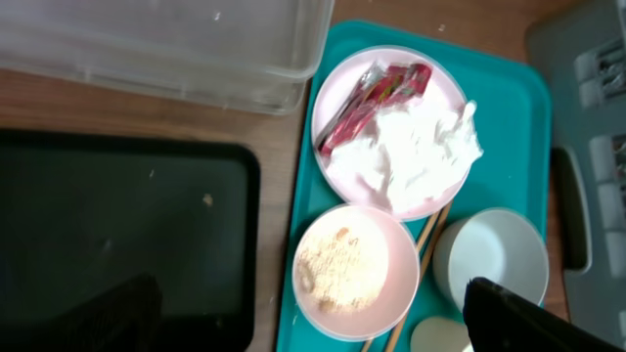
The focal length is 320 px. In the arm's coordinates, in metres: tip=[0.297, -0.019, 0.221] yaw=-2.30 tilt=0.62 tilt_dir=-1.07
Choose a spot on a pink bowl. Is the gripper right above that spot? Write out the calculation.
Pink bowl: pixel (354, 269)
Going straight down, the gripper lands at: (259, 237)
Error right in the picture: about 0.097 m
Error up in the picture: about -0.033 m
Picture right, in the arm's axes = (cos(yaw), sin(yaw)) = (cos(-2.30), sin(-2.30)) = (-0.666, -0.746)
Picture up, in the arm's axes = (-sin(yaw), cos(yaw)) = (0.746, -0.666)
Move = error right * picture right + error up * picture up = 0.097 * (-0.666, -0.746) + (-0.033) * (0.746, -0.666) = (-0.089, -0.050) m
New position = tip + move = (0.297, -0.019) + (-0.089, -0.050) = (0.208, -0.069) m
Distance to move = sqrt((-0.089)^2 + (-0.050)^2) = 0.102 m
Lined up (within 0.02 m)? 0.102 >= 0.02, so no
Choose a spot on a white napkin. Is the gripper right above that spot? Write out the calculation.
White napkin: pixel (422, 155)
Going straight down, the gripper lands at: (259, 237)
Error right in the picture: about 0.171 m
Error up in the picture: about 0.087 m
Picture right, in the arm's axes = (cos(yaw), sin(yaw)) = (cos(-2.30), sin(-2.30)) = (-0.666, -0.746)
Picture up, in the arm's axes = (-sin(yaw), cos(yaw)) = (0.746, -0.666)
Move = error right * picture right + error up * picture up = 0.171 * (-0.666, -0.746) + 0.087 * (0.746, -0.666) = (-0.049, -0.186) m
New position = tip + move = (0.297, -0.019) + (-0.049, -0.186) = (0.248, -0.205) m
Distance to move = sqrt((-0.049)^2 + (-0.186)^2) = 0.192 m
Lined up (within 0.02 m)? 0.192 >= 0.02, so no
